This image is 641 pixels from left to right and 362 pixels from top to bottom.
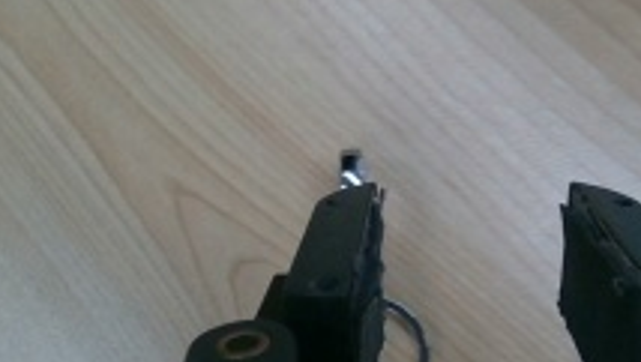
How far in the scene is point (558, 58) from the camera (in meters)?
0.180

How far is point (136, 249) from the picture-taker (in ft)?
0.628

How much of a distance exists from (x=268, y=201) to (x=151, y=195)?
0.113 ft

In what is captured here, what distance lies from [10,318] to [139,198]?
4.8 centimetres

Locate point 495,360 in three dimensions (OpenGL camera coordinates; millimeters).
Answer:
(45, -46, -161)

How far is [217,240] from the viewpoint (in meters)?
0.187

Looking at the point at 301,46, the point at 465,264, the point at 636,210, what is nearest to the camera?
the point at 636,210

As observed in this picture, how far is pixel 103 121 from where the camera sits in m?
0.205

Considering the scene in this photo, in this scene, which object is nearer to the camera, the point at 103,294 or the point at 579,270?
the point at 579,270

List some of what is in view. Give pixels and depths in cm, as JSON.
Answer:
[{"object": "clasp", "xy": [348, 166], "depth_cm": 16.9}]

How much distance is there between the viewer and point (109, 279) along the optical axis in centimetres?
19.0

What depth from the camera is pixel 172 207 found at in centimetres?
19.3

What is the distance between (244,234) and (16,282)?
0.066 m

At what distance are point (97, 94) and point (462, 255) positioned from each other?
120 millimetres

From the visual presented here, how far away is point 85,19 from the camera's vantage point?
217 millimetres

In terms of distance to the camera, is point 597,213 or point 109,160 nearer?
point 597,213

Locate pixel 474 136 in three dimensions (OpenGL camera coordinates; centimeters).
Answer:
(4.3, 1.3, -17.9)

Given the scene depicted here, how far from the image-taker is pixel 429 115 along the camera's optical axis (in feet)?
0.603
